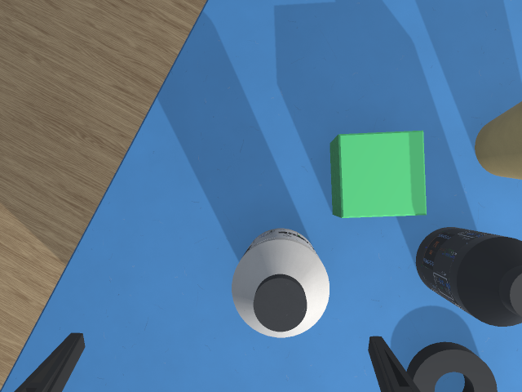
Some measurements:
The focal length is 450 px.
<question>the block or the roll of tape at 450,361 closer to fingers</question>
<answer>Pretty sure it's the block.</answer>
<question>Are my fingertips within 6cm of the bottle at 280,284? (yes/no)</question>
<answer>No.</answer>
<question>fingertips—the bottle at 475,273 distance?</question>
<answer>Around 20.4cm, I'd say.</answer>
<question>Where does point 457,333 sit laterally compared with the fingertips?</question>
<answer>From here, 18.1cm to the right.</answer>
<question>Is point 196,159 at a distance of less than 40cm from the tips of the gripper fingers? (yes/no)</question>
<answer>Yes.</answer>
